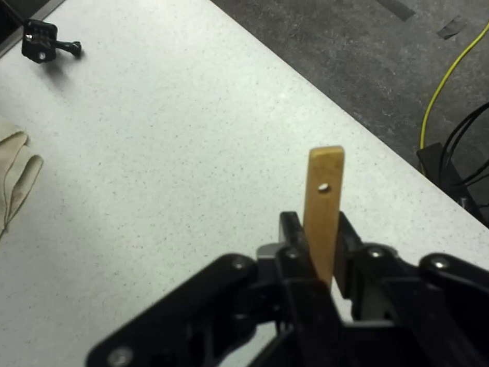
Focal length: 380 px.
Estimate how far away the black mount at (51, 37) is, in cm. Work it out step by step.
Real size ~ 4.4 cm
Edges: (50, 60), (53, 24)
Apparent size = sqrt((53 - 50)**2 + (60 - 24)**2) = 36 px
Depth = focal length * real size / apparent size = 380 * 4.4 / 36 = 46.4 cm
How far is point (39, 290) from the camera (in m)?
0.39
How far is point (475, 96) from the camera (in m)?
1.21
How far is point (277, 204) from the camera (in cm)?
35.4
